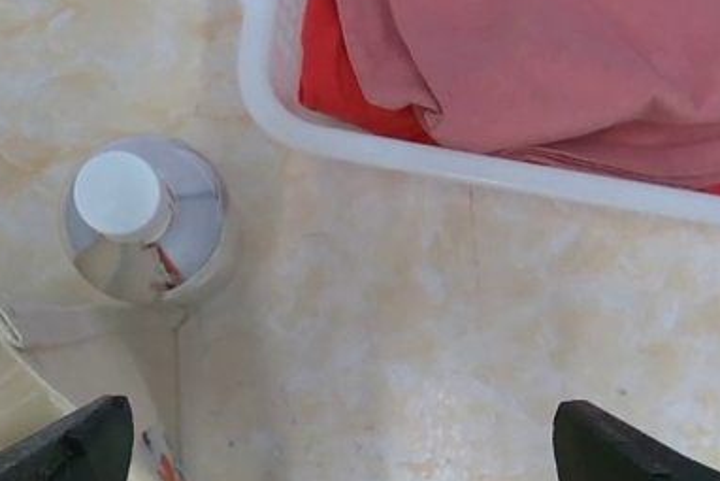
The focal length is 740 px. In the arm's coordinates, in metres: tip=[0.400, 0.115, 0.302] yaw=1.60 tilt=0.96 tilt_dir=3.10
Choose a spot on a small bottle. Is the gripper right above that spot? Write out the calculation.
Small bottle: at (146, 208)
Where the gripper would land: (300, 384)
Gap right in the picture ≈ -0.060 m
Gap up in the picture ≈ 0.065 m
Picture right, in the arm's axes = (cos(yaw), sin(yaw)) = (cos(1.60), sin(1.60)) = (-0.029, 1.000)
Picture up, in the arm's axes = (-sin(yaw), cos(yaw)) = (-1.000, -0.029)
Move = gap right × picture right + gap up × picture up = -0.060 × (-0.029, 1.000) + 0.065 × (-1.000, -0.029) = (-0.063, -0.062) m
Goal = tip + move = (0.400, 0.115) + (-0.063, -0.062) = (0.337, 0.053) m
Distance to move = √((-0.063)² + (-0.062)²) = 0.088 m
Lined up (within 0.02 m)? 0.088 ≥ 0.02, so no
